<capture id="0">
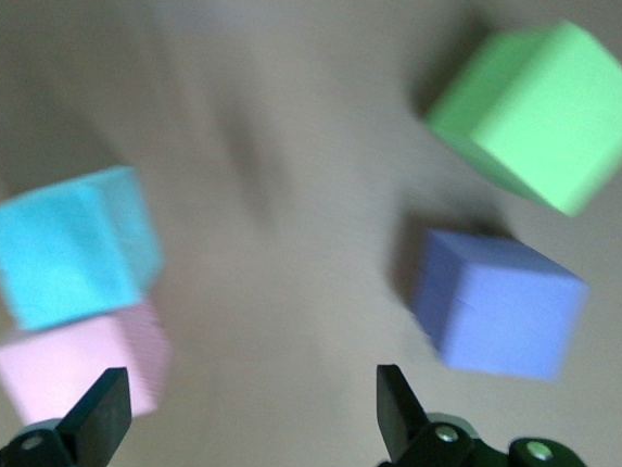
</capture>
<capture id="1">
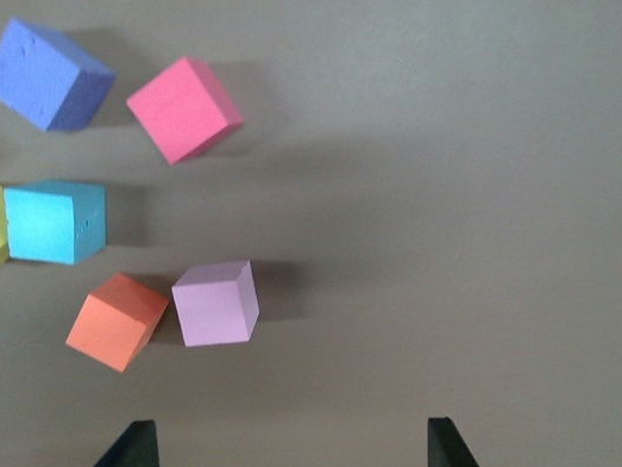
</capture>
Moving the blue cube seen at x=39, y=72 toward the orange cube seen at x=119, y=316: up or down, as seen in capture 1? down
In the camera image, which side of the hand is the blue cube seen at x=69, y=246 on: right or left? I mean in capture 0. left
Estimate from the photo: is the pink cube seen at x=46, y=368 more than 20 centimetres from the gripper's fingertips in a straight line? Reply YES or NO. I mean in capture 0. NO
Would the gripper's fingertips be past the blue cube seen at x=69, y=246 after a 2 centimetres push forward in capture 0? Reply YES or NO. NO
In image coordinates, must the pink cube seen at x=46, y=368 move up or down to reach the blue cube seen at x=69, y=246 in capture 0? up
